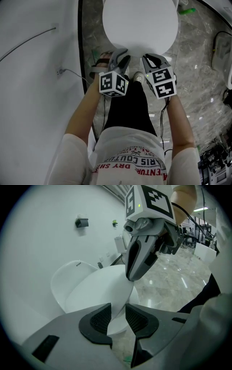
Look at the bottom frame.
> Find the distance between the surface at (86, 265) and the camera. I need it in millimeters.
448
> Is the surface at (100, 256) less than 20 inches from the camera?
Nope
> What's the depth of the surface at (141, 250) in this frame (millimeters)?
95
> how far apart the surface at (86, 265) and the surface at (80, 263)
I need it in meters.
0.060
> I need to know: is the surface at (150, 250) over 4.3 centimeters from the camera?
Yep
